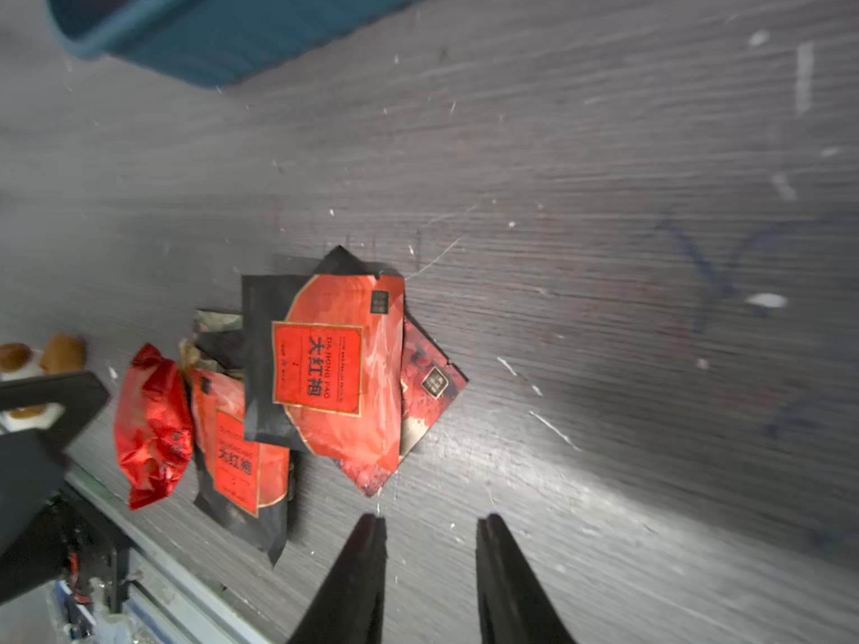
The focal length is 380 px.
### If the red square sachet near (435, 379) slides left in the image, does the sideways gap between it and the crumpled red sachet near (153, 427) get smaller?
Yes

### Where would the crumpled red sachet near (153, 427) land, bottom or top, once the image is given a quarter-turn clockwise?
Top

